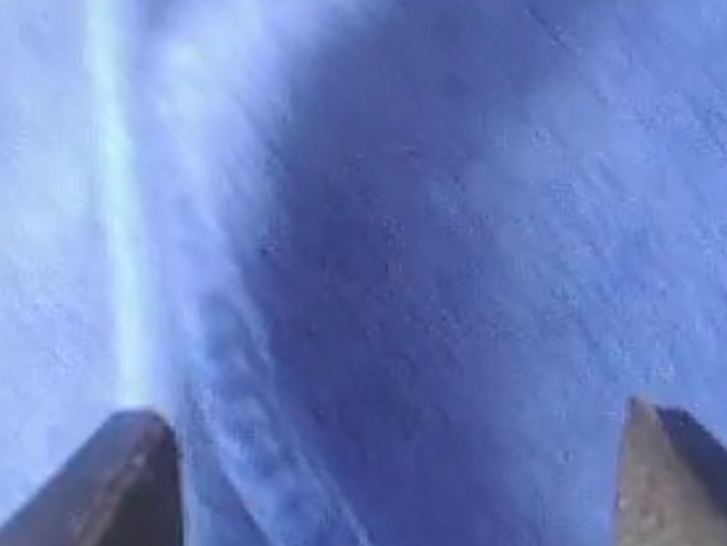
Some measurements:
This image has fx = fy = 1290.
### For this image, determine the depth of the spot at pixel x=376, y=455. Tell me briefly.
16 cm or so.

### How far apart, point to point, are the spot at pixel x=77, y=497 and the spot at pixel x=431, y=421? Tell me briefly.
Estimated: 6 cm.

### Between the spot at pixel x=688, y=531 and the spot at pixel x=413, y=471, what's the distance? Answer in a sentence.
I get 6 cm.

